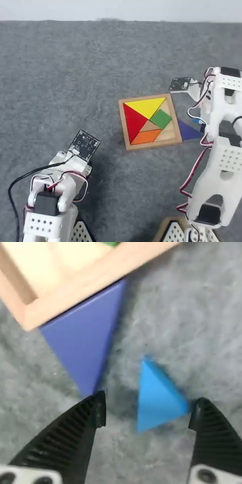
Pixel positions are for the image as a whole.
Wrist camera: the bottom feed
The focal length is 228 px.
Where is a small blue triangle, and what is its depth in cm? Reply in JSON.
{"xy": [158, 395], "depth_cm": 11.5}
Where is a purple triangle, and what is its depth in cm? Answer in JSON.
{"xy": [87, 338], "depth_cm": 11.0}
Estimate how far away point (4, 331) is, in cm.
12.2
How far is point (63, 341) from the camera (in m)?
0.113
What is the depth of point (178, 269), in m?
0.093
